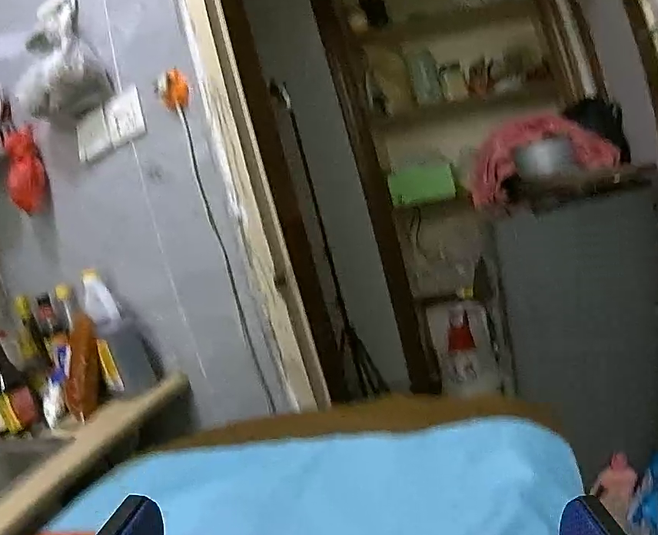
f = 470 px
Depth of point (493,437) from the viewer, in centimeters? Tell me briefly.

35.6 cm or so.

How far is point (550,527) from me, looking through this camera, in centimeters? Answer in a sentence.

I'd estimate 26.5 cm.

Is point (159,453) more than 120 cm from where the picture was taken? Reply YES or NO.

NO

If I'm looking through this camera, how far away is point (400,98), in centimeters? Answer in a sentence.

Point (400,98) sits about 188.0 cm away.

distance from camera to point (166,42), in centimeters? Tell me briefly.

Close to 73.7 cm.

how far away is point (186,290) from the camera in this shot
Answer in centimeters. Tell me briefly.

About 83.0 cm.

